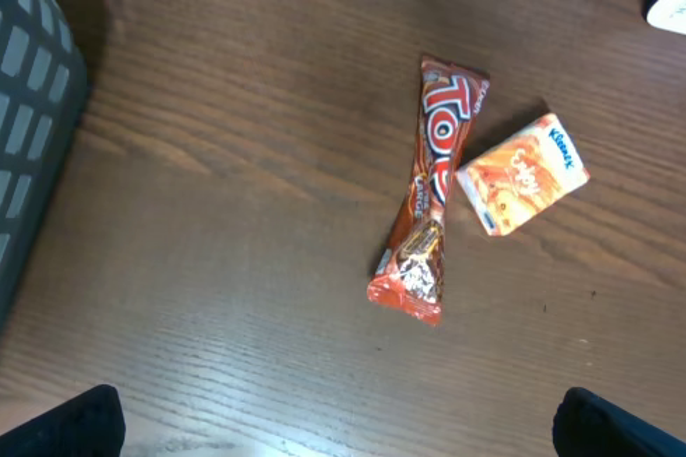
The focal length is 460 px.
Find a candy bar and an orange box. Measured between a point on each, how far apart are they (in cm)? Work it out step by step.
Candy bar: pixel (426, 210), depth: about 30.6 cm
Orange box: pixel (522, 173), depth: about 29.9 cm
Difference across the image: about 6.7 cm
Depth difference = 30.6 - 29.9 = 0.7 cm
Total distance = sqrt(difference across the image^2 + depth difference^2) = sqrt(6.7^2 + 0.7^2) = 6.7 cm
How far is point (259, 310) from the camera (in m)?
0.32
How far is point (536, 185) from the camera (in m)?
0.30
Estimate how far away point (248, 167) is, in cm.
32.1
